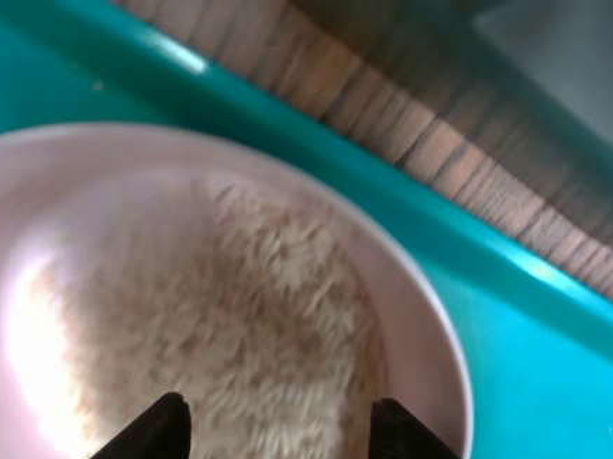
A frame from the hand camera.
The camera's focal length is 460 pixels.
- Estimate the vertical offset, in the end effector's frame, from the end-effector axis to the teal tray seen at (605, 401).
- Down: 3.0 cm
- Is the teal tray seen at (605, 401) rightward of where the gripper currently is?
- Yep
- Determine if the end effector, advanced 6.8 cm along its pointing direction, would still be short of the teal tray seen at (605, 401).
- Nope
